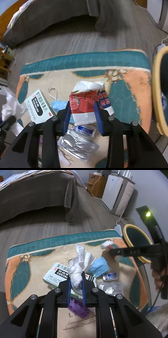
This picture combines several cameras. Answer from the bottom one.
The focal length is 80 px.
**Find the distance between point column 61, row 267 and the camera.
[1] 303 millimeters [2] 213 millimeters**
[2]

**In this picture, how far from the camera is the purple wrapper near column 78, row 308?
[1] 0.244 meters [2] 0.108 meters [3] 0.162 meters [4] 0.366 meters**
[3]

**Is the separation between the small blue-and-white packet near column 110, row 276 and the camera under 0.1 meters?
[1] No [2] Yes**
[1]

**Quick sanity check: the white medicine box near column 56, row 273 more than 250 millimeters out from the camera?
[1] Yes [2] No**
[2]

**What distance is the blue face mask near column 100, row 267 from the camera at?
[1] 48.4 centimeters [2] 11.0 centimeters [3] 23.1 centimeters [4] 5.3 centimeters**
[3]

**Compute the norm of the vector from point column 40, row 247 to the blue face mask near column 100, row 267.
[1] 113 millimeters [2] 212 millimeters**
[2]

